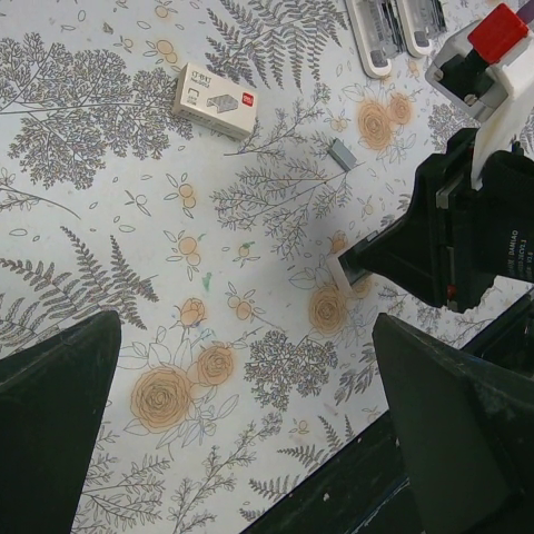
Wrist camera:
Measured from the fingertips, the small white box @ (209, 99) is seven inches away.
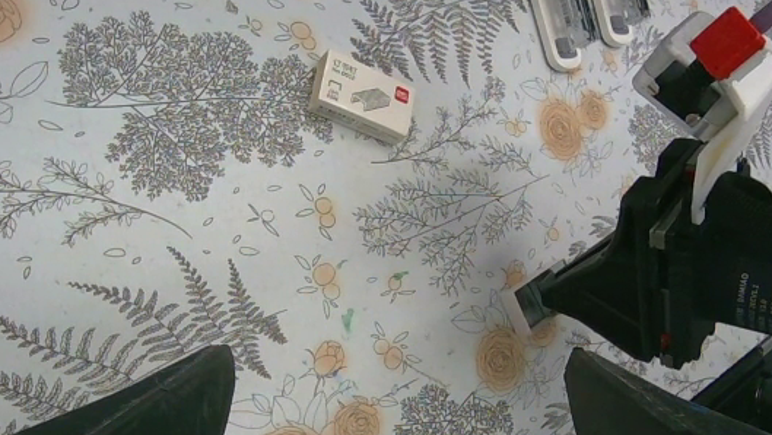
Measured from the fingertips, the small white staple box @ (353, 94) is eight inches away.
